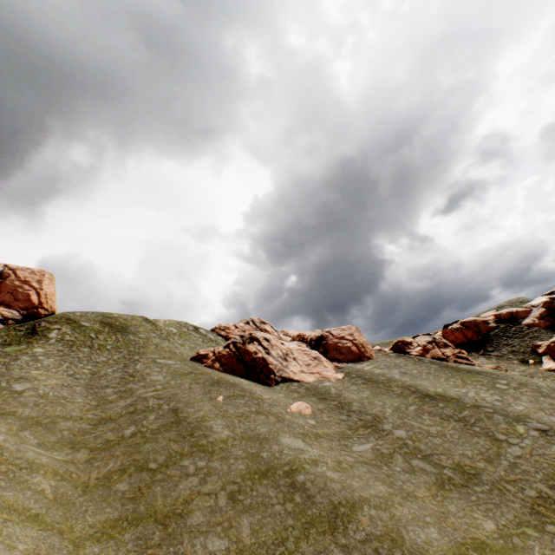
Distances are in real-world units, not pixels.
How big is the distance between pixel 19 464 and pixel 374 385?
27655mm

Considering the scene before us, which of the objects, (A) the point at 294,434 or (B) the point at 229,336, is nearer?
(A) the point at 294,434

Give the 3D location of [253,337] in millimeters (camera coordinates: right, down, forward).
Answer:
(-3156, 7975, 36719)

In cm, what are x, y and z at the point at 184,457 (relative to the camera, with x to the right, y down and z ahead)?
(-529, 1021, 1575)

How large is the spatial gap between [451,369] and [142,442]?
105ft

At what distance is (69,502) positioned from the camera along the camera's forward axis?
40.4ft

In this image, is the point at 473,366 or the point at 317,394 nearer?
the point at 317,394

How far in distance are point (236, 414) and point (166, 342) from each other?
2515 centimetres

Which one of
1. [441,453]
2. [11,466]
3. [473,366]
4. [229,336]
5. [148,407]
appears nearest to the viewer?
[11,466]

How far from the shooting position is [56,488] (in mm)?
12695

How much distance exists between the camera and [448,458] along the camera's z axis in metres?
17.7

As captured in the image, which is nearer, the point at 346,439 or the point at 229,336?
the point at 346,439

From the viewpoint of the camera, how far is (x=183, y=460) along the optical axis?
50.8 feet

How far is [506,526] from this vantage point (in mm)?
12844

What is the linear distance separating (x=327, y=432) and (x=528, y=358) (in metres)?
38.7

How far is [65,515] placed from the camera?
455 inches

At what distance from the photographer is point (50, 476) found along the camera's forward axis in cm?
1323

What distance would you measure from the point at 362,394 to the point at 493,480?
12.1m

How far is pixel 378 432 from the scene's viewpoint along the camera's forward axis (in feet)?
68.1

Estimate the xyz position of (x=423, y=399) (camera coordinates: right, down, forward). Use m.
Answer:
(13.35, 11.13, 25.36)

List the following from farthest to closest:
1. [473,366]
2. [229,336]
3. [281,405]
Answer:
[229,336], [473,366], [281,405]

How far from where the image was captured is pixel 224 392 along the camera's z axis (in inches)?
985

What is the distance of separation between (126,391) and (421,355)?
39857 millimetres
